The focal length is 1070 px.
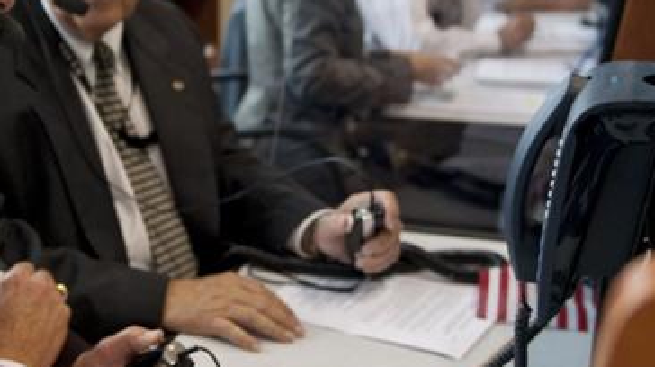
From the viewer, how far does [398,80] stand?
8.93ft

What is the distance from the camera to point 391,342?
138 cm

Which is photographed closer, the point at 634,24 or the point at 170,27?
the point at 634,24

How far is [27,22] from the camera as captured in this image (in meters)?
1.69

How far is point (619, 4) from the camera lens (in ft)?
5.02

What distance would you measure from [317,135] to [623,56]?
1191 millimetres

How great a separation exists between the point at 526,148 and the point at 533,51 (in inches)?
99.2

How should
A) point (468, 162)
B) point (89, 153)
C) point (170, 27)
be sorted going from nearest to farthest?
point (89, 153) < point (170, 27) < point (468, 162)

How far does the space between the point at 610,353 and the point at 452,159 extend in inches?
77.9

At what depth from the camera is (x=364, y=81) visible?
2662mm

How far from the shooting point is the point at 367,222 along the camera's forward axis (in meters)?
1.56

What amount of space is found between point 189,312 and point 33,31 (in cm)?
58

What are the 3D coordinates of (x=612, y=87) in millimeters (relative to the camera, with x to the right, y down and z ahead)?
(228, -78, 867)

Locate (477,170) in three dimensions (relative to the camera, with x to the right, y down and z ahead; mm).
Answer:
(314, -30, 2268)

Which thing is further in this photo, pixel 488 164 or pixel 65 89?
pixel 488 164

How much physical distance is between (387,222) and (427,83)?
4.38 ft

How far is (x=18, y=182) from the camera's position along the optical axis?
5.29ft

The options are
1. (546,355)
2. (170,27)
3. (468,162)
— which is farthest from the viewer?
(468,162)

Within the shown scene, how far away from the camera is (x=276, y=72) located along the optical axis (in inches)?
109

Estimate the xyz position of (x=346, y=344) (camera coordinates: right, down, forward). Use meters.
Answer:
(0.02, 0.20, 1.38)

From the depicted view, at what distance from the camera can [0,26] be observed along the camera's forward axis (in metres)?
1.26

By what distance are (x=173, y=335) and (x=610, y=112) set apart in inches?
29.7

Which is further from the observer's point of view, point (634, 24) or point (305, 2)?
point (305, 2)
